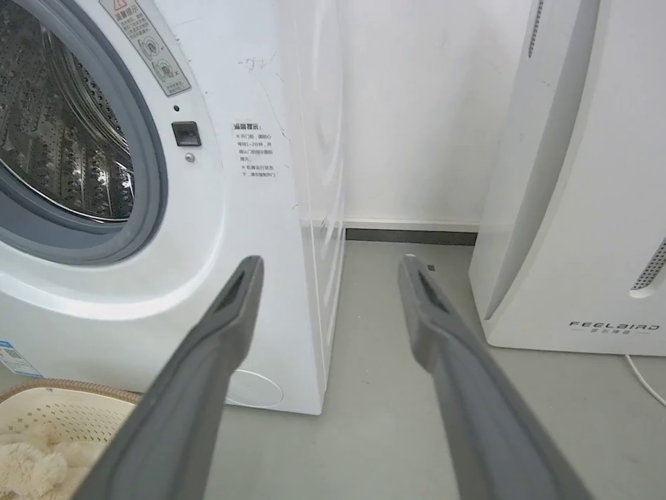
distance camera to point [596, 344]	62 centimeters.
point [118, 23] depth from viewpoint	25 centimeters.
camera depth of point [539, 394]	60 centimeters.
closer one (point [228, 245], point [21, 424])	Point [228, 245].
